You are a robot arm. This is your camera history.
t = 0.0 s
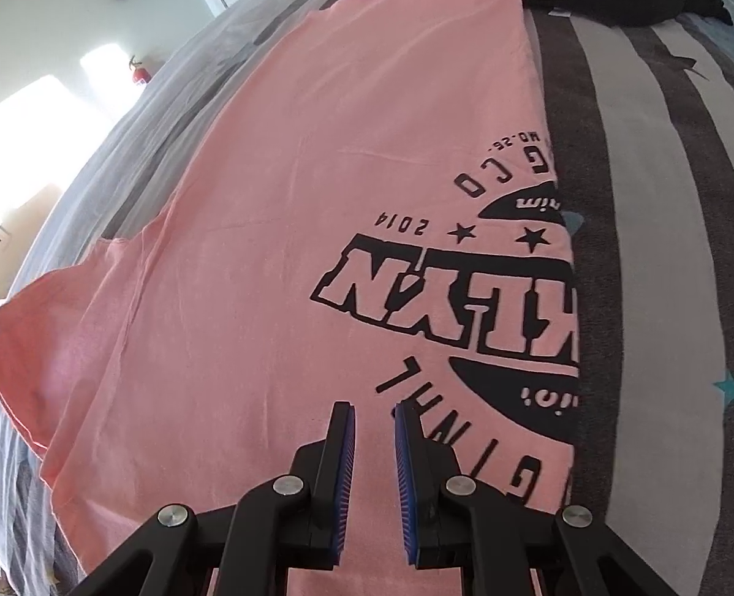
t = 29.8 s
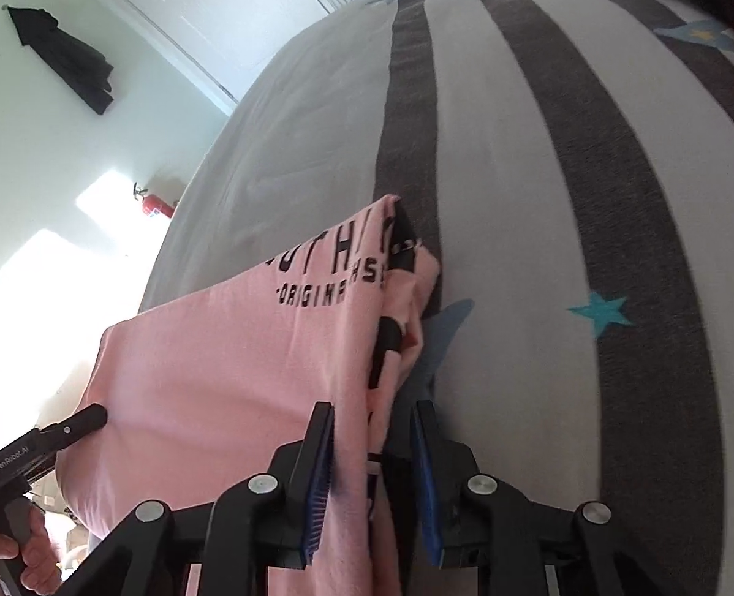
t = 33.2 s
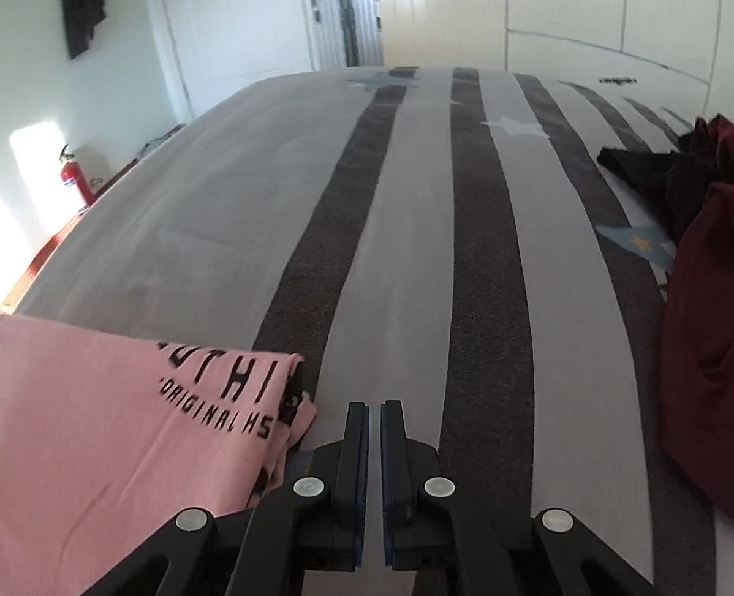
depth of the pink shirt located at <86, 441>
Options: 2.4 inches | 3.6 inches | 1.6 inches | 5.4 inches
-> 5.4 inches
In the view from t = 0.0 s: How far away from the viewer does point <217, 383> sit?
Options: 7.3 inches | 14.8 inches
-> 7.3 inches
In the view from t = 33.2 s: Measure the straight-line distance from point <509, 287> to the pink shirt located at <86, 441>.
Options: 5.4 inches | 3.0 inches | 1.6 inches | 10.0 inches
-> 10.0 inches
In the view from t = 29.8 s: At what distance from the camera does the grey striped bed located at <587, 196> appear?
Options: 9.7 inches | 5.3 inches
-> 5.3 inches
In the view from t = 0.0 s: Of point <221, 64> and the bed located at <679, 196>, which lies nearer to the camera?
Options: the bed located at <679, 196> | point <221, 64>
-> the bed located at <679, 196>
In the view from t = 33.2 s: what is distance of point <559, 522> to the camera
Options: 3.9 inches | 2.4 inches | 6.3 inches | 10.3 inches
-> 2.4 inches
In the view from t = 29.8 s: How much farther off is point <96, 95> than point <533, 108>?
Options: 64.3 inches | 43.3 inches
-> 43.3 inches
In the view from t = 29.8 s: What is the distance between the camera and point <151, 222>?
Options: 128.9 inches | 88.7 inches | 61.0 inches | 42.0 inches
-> 61.0 inches
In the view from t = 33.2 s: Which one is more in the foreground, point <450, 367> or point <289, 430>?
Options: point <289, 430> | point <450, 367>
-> point <289, 430>
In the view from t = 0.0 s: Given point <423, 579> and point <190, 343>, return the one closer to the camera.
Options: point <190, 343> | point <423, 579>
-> point <423, 579>
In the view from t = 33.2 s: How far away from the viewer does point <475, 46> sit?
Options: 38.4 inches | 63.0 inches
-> 38.4 inches
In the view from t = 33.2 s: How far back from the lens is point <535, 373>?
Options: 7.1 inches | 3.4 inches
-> 7.1 inches
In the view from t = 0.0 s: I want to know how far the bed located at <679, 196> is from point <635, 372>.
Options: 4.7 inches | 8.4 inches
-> 4.7 inches
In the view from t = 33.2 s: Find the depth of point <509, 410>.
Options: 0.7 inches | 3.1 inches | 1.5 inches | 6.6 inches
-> 6.6 inches
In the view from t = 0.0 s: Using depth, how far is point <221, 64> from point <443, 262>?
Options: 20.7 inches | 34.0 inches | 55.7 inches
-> 20.7 inches
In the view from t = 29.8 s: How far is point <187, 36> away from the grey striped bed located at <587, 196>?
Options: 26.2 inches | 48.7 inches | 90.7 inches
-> 90.7 inches
